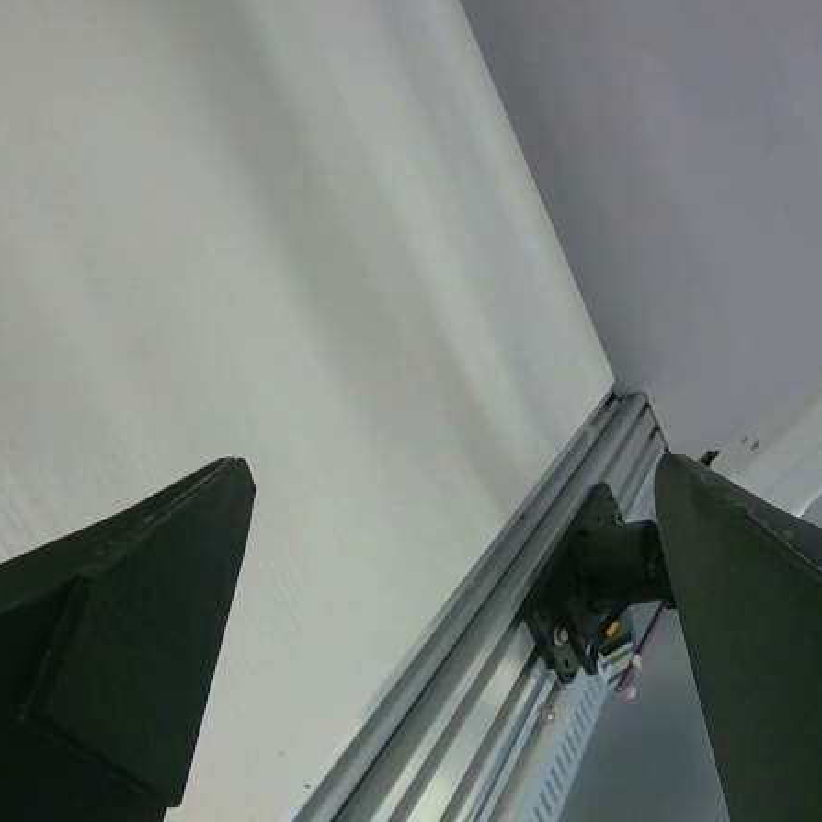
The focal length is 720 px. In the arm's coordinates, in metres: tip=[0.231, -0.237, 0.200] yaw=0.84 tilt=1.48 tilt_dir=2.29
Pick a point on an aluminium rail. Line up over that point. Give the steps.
Aluminium rail: pixel (455, 651)
Spot straight below the gripper: (30, 608)
Error right in the image ≈ 0.256 m
Error up in the image ≈ 0.026 m (measured in the arm's xy plane; from this camera angle, the point appears below the landing spot)
Image right, in the arm's axes = (cos(yaw), sin(yaw)) = (cos(0.84), sin(0.84)) = (0.667, 0.745)
Image up, in the arm's axes = (-sin(yaw), cos(yaw)) = (-0.745, 0.667)
Move = error right * image right + error up * image up = 0.256 * (0.667, 0.745) + 0.026 * (-0.745, 0.667) = (0.151, 0.208) m
Target = tip + move = (0.231, -0.237) + (0.151, 0.208) = (0.382, -0.029) m
Length of the move = sqrt(0.151^2 + 0.208^2) = 0.257 m
Lined up before the move (within 0.02 m)? 0.257 >= 0.02, so no
